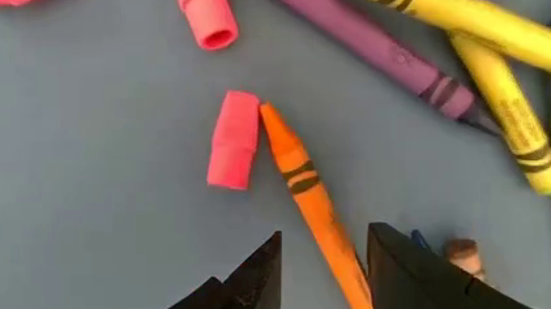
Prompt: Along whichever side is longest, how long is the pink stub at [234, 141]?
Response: 2.5 centimeters

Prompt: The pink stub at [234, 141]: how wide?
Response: 1.1 centimeters

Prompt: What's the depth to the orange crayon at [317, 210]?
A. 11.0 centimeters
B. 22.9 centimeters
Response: A

